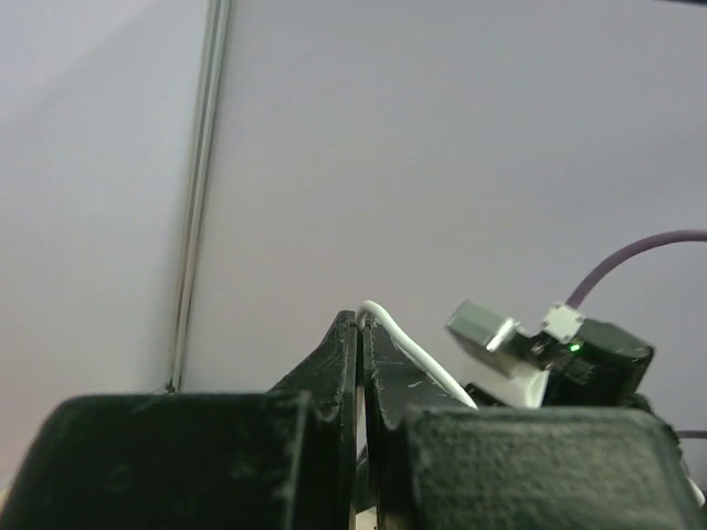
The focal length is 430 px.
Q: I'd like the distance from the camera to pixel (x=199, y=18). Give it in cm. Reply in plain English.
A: Its depth is about 75.7 centimeters.
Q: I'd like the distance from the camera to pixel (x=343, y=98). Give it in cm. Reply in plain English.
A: Its depth is about 73.4 centimeters.
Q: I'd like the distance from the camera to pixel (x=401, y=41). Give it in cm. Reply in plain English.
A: Its depth is about 67.8 centimeters.
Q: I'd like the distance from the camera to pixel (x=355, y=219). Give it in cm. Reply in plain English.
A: Its depth is about 77.6 centimeters.
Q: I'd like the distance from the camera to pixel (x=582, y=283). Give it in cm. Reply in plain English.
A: Its depth is about 65.2 centimeters.
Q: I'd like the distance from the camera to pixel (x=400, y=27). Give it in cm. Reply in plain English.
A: Its depth is about 67.4 centimeters.
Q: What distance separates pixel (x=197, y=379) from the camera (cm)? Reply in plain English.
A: Around 103.1 centimeters.
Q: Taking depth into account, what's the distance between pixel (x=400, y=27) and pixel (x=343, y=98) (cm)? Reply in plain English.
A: ~14.3 centimeters
